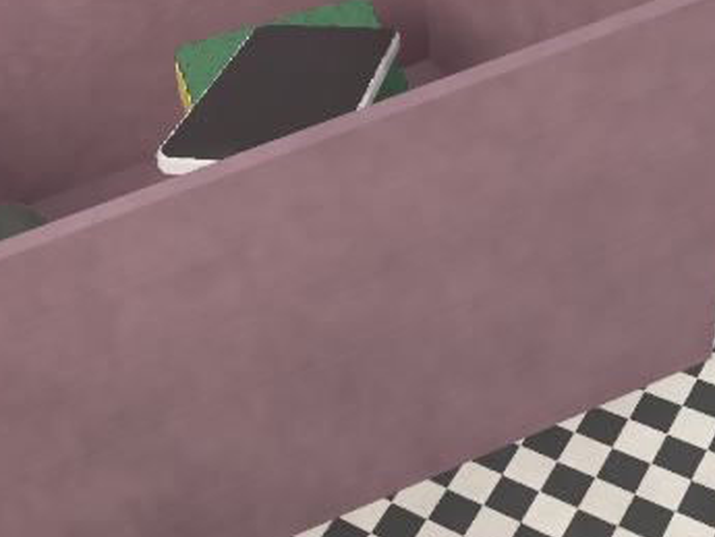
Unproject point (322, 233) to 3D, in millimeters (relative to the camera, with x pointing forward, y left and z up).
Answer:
(449, 13, 13)

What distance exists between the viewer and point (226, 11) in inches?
28.20

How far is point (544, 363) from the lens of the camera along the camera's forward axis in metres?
0.560

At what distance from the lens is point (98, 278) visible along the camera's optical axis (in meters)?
0.418

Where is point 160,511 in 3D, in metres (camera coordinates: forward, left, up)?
(0.515, 0.083, -0.102)

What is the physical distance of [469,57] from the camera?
0.740 m

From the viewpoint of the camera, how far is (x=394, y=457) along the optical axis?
55.9 centimetres

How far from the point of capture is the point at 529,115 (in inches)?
17.86

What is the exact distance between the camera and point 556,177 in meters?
0.482

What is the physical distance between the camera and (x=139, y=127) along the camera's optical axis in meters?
0.744

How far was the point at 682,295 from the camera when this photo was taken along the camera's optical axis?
57.0 cm
